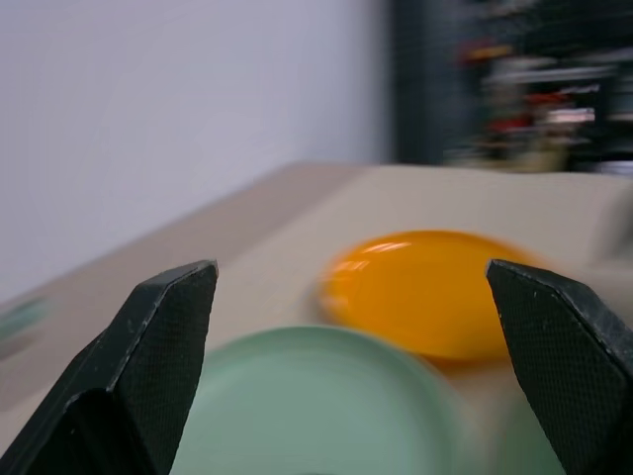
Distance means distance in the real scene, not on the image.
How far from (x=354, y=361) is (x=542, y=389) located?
21.2cm

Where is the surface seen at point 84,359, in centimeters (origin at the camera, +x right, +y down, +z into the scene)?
(-3.6, 1.9, 6.1)

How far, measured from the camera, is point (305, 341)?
307 millimetres

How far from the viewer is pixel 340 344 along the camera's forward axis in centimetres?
29.3

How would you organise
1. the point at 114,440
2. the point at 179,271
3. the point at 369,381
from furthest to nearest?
the point at 369,381, the point at 179,271, the point at 114,440

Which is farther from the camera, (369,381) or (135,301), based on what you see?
(369,381)

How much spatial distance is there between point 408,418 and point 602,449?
0.627 feet

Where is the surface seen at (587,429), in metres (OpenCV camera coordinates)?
(0.046, 0.033, 0.066)

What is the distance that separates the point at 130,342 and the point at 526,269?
0.08 meters

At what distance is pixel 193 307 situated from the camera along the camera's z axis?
0.283 feet

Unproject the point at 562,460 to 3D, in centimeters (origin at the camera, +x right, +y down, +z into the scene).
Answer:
(4.6, 4.2, 7.3)

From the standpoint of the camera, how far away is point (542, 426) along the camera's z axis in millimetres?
78

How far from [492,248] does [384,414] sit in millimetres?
226

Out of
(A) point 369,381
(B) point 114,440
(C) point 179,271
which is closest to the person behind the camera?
(B) point 114,440

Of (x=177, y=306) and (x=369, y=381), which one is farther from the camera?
(x=369, y=381)

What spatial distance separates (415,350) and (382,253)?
0.15m

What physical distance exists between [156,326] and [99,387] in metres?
0.01

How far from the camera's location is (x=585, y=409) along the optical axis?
66mm

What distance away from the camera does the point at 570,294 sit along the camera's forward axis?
0.07 meters

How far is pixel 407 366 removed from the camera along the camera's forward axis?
257 mm

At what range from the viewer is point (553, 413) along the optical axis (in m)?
0.07

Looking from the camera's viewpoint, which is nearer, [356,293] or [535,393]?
[535,393]

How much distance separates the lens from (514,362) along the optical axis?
0.295 ft
